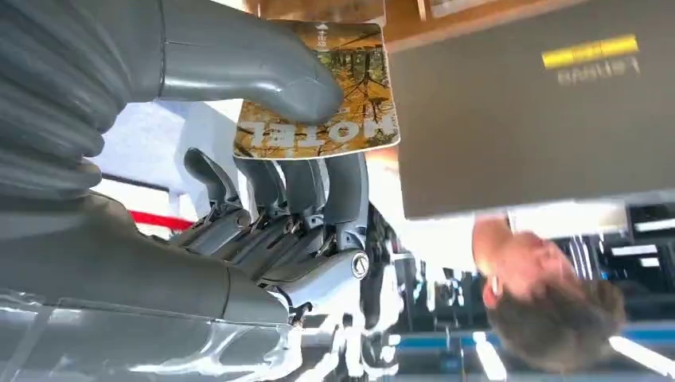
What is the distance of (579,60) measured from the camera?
31.1cm

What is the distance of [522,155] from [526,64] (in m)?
0.101

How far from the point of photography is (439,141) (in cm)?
31.9

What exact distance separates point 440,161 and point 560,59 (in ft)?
0.493

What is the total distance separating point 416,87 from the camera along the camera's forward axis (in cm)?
34.9

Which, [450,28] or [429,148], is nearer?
[450,28]

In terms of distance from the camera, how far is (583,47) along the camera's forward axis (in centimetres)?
31.6

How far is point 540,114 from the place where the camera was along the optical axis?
302 millimetres

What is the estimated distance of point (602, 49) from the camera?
309mm

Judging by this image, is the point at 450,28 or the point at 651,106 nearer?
the point at 450,28

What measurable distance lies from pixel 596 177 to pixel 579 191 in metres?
0.018

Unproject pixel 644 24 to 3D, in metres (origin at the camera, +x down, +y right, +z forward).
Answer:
(-0.153, 0.276, 0.308)

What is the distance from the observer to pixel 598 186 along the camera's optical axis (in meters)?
0.264

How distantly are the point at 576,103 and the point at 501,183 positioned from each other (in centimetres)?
10.1

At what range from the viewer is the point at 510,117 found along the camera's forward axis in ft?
1.014

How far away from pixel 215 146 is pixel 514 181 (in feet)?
4.516

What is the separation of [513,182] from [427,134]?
0.285 ft

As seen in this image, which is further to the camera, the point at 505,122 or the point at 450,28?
the point at 505,122

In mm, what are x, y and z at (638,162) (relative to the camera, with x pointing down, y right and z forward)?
(-24, 233, 264)

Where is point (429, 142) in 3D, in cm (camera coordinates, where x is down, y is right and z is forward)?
(-4.8, 8.5, 32.1)

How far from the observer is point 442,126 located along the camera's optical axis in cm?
32.3
